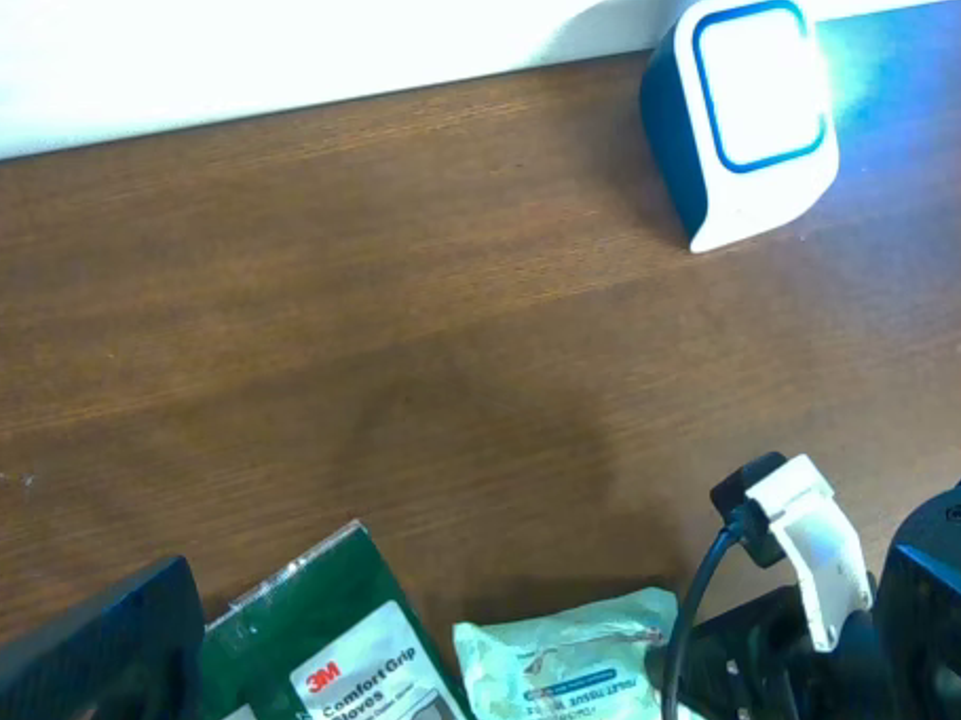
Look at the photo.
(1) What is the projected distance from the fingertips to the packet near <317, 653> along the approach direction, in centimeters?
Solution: Around 16.3 centimeters forward.
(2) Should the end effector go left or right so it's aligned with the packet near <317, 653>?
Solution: My answer: left.
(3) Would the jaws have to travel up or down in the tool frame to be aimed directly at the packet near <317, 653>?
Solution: Go down.
